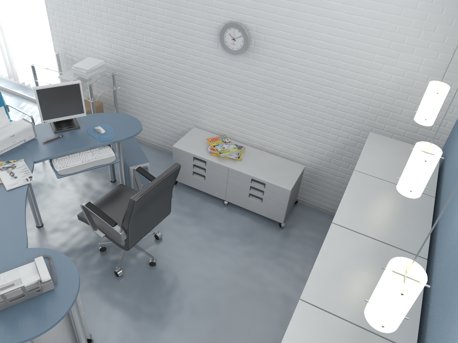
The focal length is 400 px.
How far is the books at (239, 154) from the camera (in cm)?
386.0
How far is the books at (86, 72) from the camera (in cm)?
412.3
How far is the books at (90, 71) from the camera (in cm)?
410.8
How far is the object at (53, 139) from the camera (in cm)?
330.6
